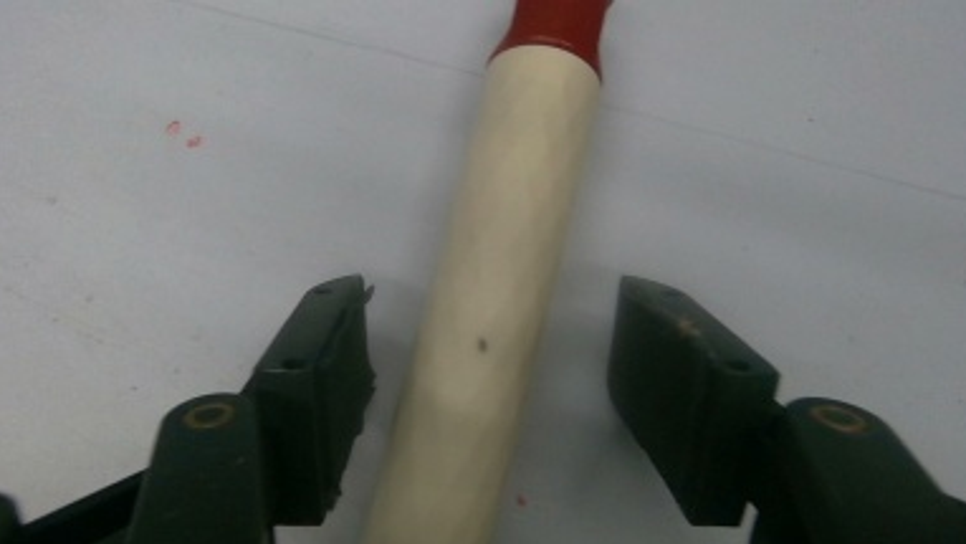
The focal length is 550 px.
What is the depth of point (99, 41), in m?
0.130
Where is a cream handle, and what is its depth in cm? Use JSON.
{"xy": [494, 315], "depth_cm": 9.5}
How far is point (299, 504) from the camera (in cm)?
6.9
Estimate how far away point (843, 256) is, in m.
0.120
